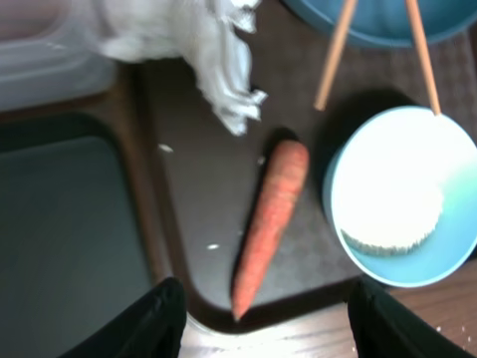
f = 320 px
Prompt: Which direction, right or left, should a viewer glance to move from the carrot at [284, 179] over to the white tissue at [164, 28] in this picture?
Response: left

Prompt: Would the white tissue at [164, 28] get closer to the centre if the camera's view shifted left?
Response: yes

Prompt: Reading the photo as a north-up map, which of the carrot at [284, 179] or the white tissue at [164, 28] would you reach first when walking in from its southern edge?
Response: the carrot

